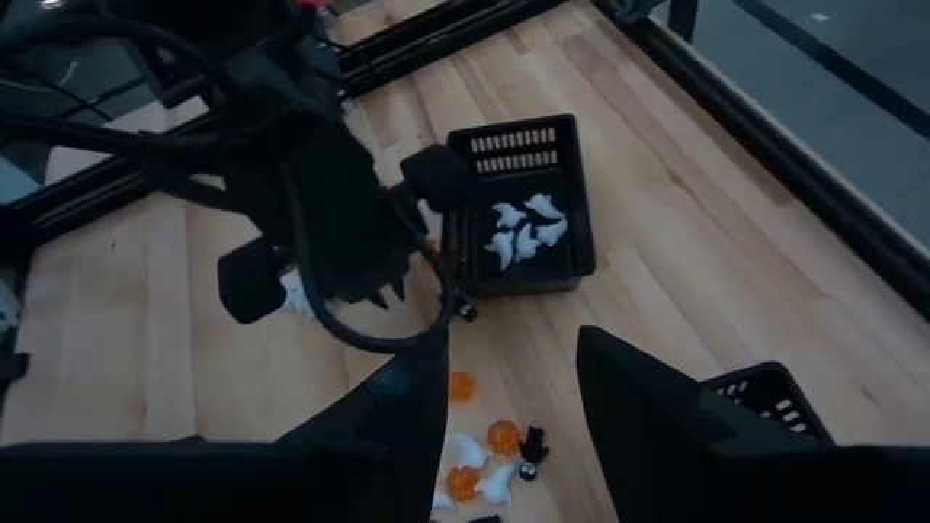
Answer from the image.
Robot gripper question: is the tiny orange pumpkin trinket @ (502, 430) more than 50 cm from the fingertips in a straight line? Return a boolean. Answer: false
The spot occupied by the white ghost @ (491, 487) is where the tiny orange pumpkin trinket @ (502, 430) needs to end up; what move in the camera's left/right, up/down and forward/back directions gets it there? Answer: left by 0.8 cm, down by 3.0 cm, back by 2.0 cm
